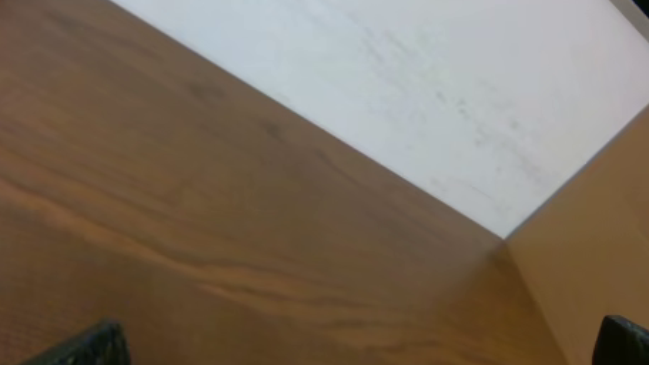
So how far away from us is point (181, 314) in this picture? Depth: 28.4 cm.
Can you tell how far point (572, 137) is from the camera? Maybe 66.3 cm.
What is the direct line distance between point (572, 137) and point (84, 79)? Just about 62.6 cm.
From where the camera stands, is point (84, 79) or point (72, 297) closer? Point (72, 297) is in front.
Tell me if point (507, 13) is nearer to the camera than 96 cm. yes
Distance of point (37, 57) from the lens? Roughly 38.6 cm from the viewpoint.
Tell me the distance from the viewpoint to point (93, 214). It's roughly 30.2 cm from the lens.
Distance, point (181, 314) to point (37, 57)? Just about 25.2 cm.
